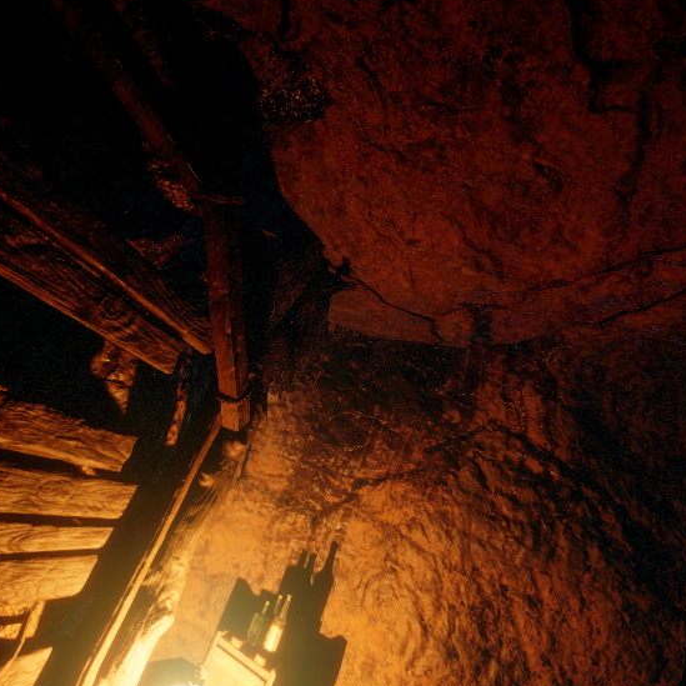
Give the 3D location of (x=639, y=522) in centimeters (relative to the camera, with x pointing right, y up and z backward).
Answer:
(264, -161, -379)

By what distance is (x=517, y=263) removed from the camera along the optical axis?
9.85 ft

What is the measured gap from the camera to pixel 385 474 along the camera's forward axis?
467 cm

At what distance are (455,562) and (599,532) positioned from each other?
1.31 metres

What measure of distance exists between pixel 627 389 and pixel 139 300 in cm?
436

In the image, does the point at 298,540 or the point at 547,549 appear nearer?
the point at 547,549

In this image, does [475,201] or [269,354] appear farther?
[269,354]

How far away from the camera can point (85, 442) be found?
7.57 ft

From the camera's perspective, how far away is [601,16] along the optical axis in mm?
1452

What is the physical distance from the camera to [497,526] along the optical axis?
3985mm

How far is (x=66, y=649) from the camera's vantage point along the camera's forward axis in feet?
8.50

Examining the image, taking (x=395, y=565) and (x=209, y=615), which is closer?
(x=395, y=565)

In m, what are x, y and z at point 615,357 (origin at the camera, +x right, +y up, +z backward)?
(2.46, -0.13, -3.77)

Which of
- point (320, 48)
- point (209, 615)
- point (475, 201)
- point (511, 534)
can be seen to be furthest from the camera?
point (209, 615)

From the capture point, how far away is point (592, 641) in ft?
11.9

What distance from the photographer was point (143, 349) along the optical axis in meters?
2.53

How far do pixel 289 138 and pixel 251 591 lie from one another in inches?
183

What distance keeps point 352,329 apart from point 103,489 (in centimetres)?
354

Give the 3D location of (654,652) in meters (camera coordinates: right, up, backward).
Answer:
(2.56, -2.55, -3.53)

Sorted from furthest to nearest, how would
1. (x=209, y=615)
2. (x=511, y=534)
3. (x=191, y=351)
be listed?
(x=209, y=615) → (x=511, y=534) → (x=191, y=351)

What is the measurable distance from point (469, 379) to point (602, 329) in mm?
1499

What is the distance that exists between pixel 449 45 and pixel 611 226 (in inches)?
54.5

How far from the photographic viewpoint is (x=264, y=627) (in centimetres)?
368
